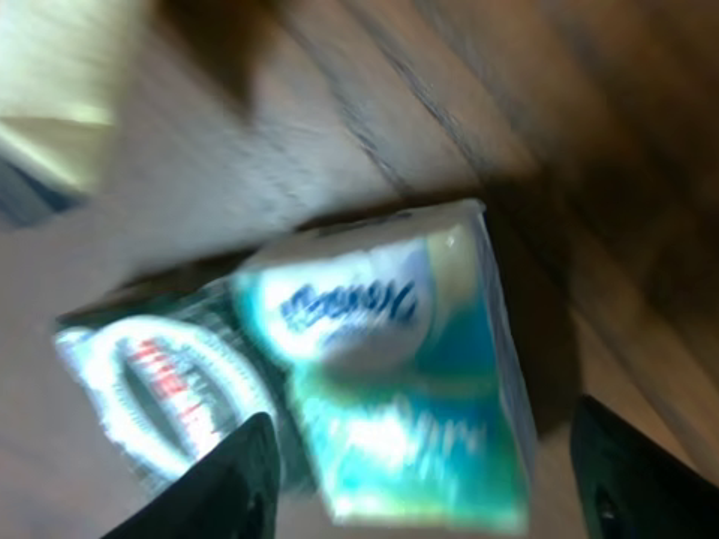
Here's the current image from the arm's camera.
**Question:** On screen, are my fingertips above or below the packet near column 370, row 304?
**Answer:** below

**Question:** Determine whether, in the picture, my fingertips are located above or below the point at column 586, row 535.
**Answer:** above

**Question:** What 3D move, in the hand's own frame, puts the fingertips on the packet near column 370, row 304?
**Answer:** left 0.8 cm, then up 2.4 cm, then forward 1.4 cm

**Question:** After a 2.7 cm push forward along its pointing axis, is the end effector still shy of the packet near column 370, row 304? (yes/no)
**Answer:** no

